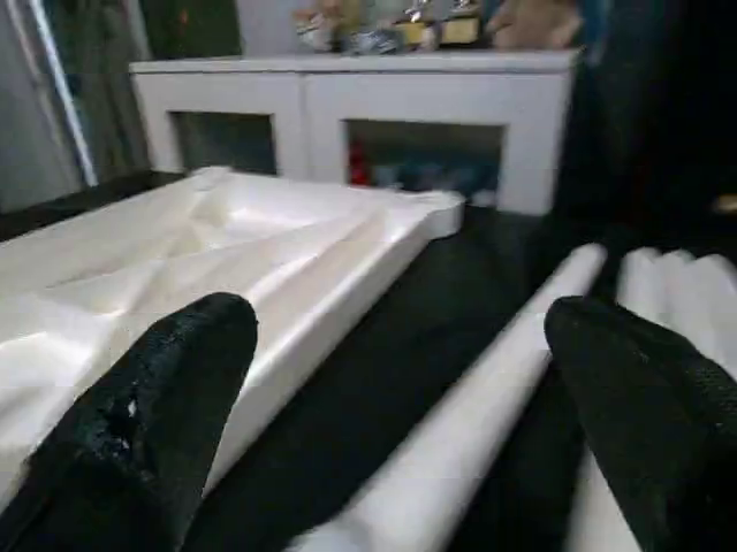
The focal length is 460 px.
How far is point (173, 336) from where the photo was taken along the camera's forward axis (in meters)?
0.074

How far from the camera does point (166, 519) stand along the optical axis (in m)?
0.066

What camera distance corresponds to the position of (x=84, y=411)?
6.2 centimetres

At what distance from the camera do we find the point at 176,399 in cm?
6.9

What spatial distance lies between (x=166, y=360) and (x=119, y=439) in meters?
0.014

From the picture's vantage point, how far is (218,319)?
0.082 metres

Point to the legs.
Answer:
(462, 437)

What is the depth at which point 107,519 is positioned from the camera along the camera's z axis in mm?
57

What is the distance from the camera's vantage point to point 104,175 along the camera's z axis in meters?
1.543

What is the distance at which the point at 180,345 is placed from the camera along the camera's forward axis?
2.85 inches

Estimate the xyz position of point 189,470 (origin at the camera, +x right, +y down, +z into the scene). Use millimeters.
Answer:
(-28, 30, 73)

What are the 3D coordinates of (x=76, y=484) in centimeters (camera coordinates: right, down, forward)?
(-3.4, 2.4, 5.3)
